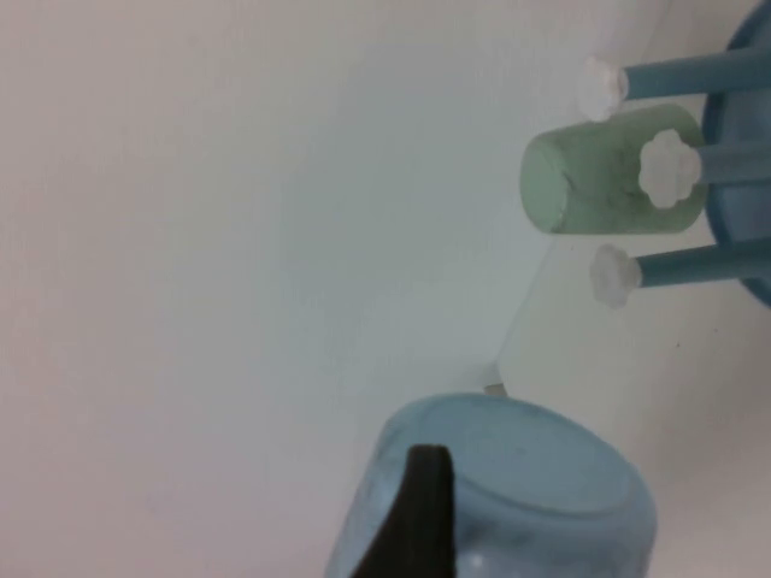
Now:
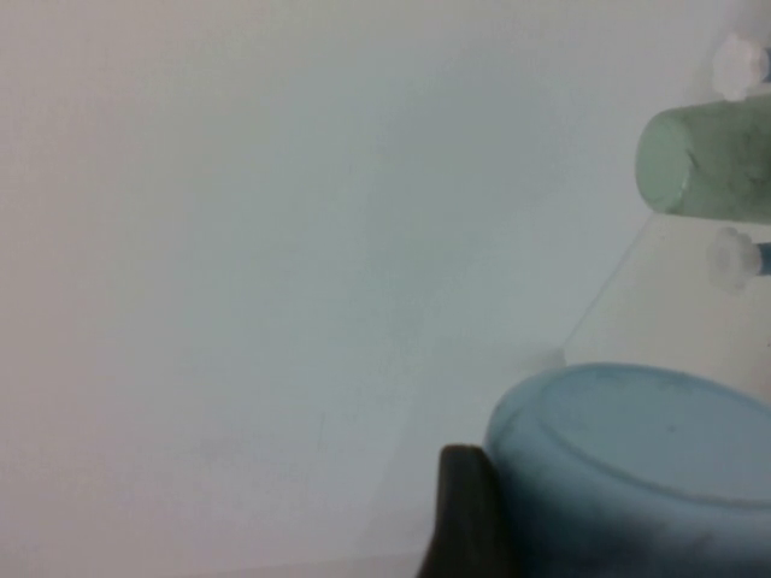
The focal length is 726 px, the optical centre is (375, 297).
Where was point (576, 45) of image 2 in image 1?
[461, 70]
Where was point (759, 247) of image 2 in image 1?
[637, 261]
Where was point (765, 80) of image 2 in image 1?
[627, 97]
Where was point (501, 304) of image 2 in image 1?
[429, 325]
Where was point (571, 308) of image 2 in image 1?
[499, 322]
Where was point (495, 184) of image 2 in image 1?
[404, 210]
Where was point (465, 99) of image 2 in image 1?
[359, 131]
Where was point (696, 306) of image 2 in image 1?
[614, 310]
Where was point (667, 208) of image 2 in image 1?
[552, 229]
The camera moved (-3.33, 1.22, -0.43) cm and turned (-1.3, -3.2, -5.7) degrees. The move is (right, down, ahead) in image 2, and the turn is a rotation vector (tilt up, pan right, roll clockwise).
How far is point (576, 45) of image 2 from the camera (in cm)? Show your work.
In image 1: (461, 70)
Lens distortion: small
Corrected for the turn = (461, 70) rotated by (1.3, 3.2, 5.7) degrees = (527, 62)
Shift in x = 527 − 576 = -49 px
Pixels from centre = 527 − 375 = 152 px
Depth = (focal length × move right − pixels from centre × move ahead) ÷ shift = (726 × (-3.33) − 152 × (-0.43)) ÷ (-49) = (-2417.58 − (-65.36)) ÷ (-49) = -2352.22 ÷ (-49) = 48.0 cm
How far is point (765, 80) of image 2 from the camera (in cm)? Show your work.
In image 1: (627, 97)
Lens distortion: small
Corrected for the turn = (627, 97) rotated by (1.3, 3.2, 5.7) degrees = (695, 103)
Shift in x = 695 − 765 = -70 px
Pixels from centre = 695 − 375 = 320 px
Depth = (focal length × move right − pixels from centre × move ahead) ÷ shift = (726 × (-3.33) − 320 × (-0.43)) ÷ (-70) = (-2417.58 − (-137.6)) ÷ (-70) = -2279.98 ÷ (-70) = 32.6 cm
